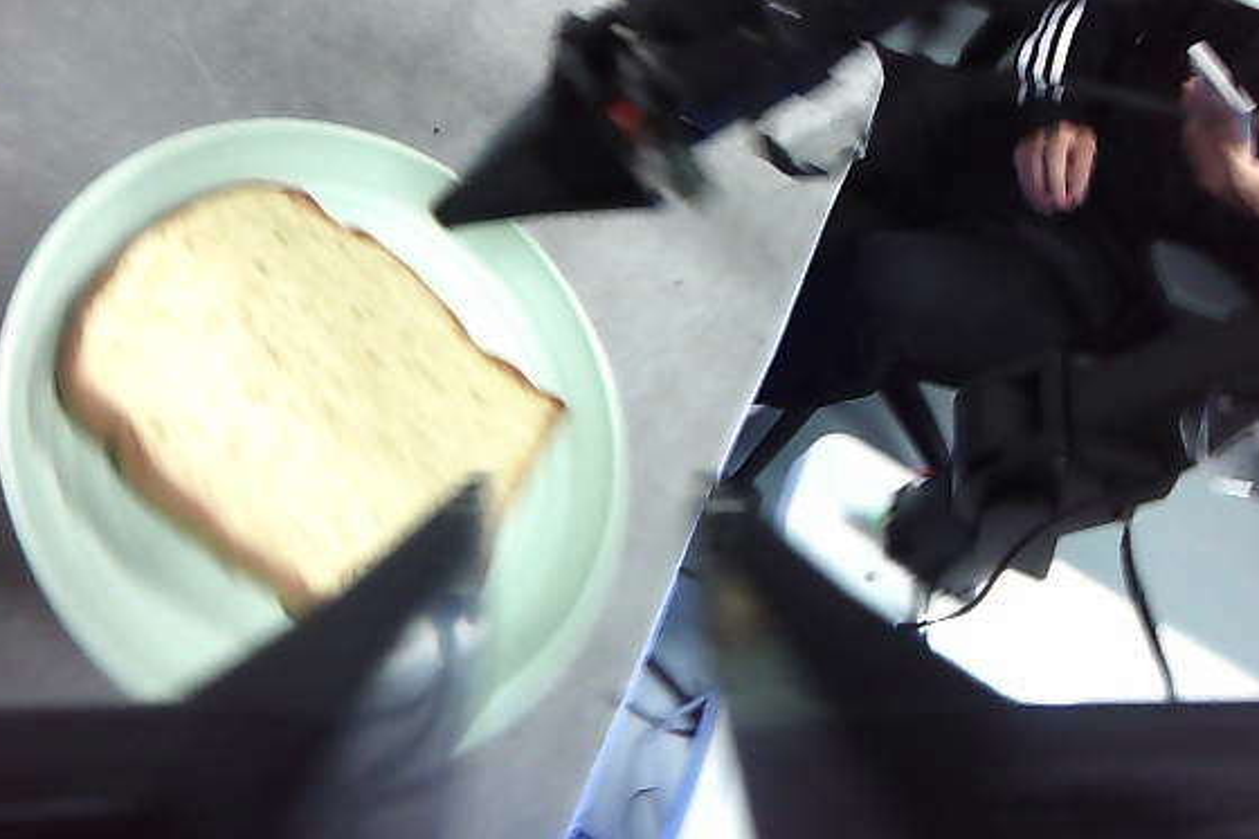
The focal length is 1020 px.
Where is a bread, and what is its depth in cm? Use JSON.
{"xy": [277, 383], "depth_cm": 27.2}
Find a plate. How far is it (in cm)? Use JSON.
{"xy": [154, 608], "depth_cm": 24.8}
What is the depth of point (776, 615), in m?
0.091
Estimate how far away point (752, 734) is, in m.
0.096
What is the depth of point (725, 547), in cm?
10.8
